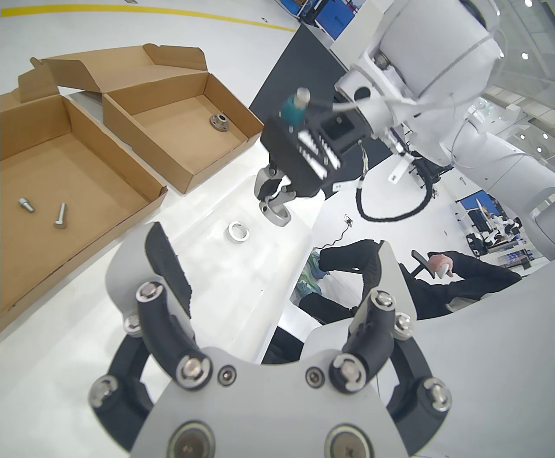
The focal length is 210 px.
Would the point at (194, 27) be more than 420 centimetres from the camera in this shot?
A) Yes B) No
B
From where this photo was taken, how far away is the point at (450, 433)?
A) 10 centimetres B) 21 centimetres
B
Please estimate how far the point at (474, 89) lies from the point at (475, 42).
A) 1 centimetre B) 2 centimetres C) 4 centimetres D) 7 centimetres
C
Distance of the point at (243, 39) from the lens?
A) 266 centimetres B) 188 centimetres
A
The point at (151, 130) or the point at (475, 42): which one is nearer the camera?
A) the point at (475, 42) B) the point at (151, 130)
A
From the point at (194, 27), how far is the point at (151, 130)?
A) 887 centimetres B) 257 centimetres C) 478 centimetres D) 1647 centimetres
B
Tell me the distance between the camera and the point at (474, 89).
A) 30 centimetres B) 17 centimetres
B
